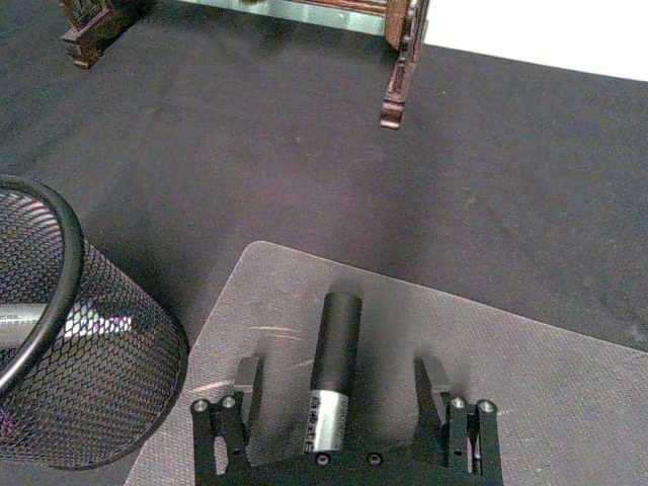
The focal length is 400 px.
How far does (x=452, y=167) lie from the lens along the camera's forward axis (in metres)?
0.256

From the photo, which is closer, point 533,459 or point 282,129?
point 533,459

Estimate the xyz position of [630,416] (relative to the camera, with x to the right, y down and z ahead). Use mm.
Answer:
(138, 78, 177)

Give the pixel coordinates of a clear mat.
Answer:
[567,404]

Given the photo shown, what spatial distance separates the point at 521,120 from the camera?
0.275 meters

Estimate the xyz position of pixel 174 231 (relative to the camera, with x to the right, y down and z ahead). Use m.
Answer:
(-0.088, -0.007, 0.239)

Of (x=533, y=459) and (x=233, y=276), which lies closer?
(x=533, y=459)

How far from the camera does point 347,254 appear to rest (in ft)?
0.741

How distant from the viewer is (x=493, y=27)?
11.57 inches

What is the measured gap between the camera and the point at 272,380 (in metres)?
0.190

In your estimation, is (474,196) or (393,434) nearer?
(393,434)

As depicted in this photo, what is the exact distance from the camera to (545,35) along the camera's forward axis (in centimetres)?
28.7

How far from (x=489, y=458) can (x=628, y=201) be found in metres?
0.198

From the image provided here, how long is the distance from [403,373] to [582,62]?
0.270m

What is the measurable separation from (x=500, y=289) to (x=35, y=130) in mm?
333

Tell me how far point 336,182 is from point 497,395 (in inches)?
5.82

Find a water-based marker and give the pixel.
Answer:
(335,355)

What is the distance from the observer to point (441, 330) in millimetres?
201

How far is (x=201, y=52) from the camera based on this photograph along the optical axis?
0.327 meters
